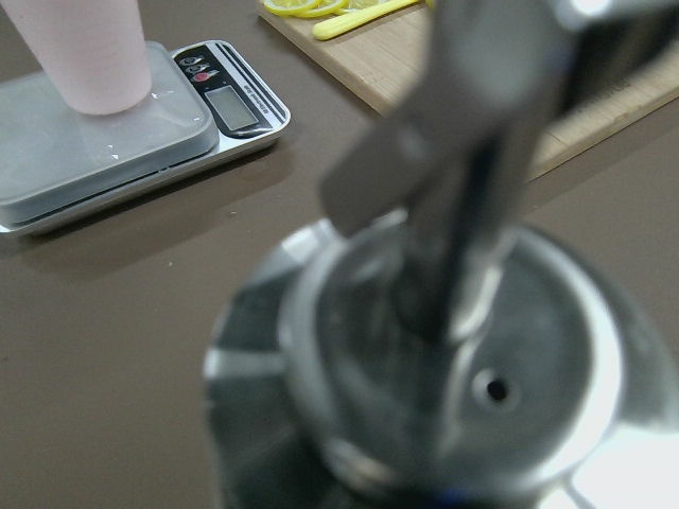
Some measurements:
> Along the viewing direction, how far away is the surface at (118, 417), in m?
0.236 m.
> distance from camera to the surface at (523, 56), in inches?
2.3 in.
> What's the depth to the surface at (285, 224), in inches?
12.2 in.
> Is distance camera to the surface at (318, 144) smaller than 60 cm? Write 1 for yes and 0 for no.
1
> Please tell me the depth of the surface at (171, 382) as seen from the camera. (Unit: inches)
9.7 in.
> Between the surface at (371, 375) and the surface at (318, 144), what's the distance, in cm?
27.9 cm.
